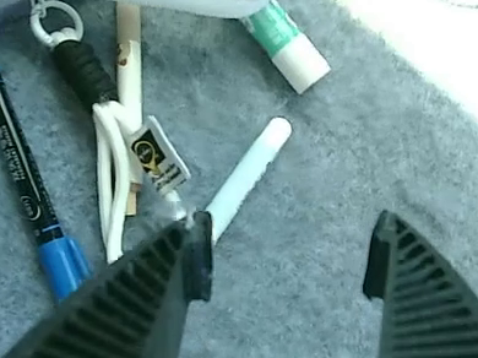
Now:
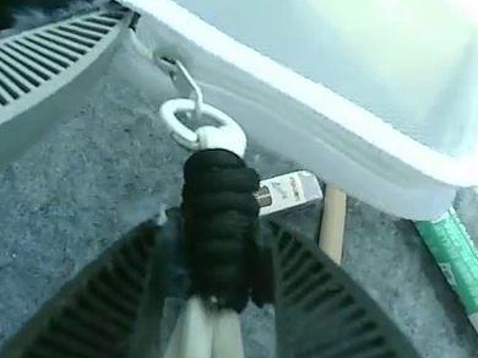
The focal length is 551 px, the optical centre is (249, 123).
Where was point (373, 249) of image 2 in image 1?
[175, 18]
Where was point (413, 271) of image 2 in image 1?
[218, 32]
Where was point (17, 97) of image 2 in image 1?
out of view
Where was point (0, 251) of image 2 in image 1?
out of view
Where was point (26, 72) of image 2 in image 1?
out of view
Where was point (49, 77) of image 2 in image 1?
out of view
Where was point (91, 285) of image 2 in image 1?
on the gripper
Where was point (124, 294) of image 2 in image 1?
on the gripper
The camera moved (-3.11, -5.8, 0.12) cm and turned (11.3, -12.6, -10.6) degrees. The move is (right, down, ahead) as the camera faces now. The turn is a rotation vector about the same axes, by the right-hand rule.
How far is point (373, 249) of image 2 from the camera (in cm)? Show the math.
Same point in image 1: (175, 18)
Lens distortion: small
With the camera's turn undone = (175, 18) rotated by (-11.3, 12.6, 10.6) degrees = (307, 127)
Disparity in y = 127 − 249 = -122 px
Pixels from centre = 127 − 123 = 4 px
Depth = (focal length × move down − pixels from centre × move ahead) / disparity = (551 × (-5.8) − 4 × 0.12) / (-122) = (-3195.8 − 0.48) / (-122) = -3196.28 / (-122) = 26.2 cm
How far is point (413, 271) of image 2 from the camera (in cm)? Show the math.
Same point in image 1: (218, 32)
Lens distortion: small
With the camera's turn undone = (218, 32) rotated by (-11.3, 12.6, 10.6) degrees = (347, 148)
Disparity in y = 148 − 271 = -123 px
Pixels from centre = 148 − 123 = 25 px
Depth = (focal length × move down − pixels from centre × move ahead) / disparity = (551 × (-5.8) − 25 × 0.12) / (-123) = (-3195.8 − 3) / (-123) = -3198.8 / (-123) = 26.0 cm
